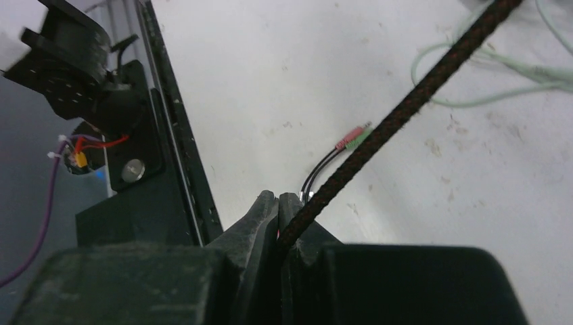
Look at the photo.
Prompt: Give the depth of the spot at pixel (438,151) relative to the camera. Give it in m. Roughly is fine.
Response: 0.29 m

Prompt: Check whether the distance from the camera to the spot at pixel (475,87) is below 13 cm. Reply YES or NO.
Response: NO

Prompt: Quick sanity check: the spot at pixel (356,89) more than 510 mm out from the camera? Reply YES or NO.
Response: NO

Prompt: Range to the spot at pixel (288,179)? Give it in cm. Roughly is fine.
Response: 31 cm

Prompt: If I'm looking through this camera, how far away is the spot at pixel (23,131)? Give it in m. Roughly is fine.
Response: 0.43 m

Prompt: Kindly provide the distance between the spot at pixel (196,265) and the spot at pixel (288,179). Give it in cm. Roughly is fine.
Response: 28 cm

